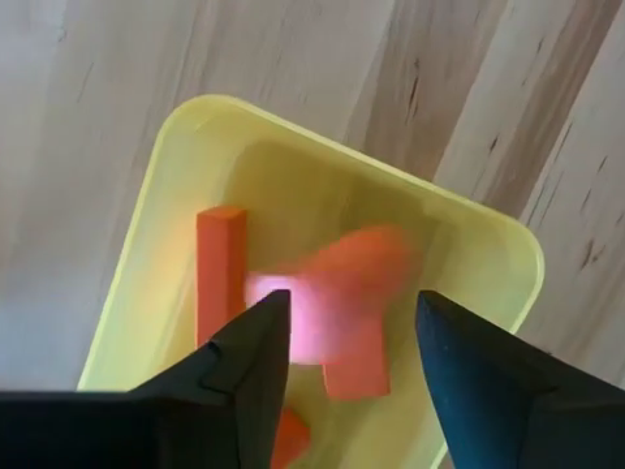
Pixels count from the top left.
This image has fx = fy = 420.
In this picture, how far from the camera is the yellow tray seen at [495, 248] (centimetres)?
19.4 centimetres
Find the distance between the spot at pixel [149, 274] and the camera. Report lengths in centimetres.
20.8 centimetres
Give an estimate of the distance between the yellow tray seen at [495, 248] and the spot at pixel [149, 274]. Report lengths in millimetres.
166 millimetres
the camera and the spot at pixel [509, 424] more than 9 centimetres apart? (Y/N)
N
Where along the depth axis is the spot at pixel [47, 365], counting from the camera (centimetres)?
22.2 centimetres
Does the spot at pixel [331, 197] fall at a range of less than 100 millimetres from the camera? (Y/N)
N
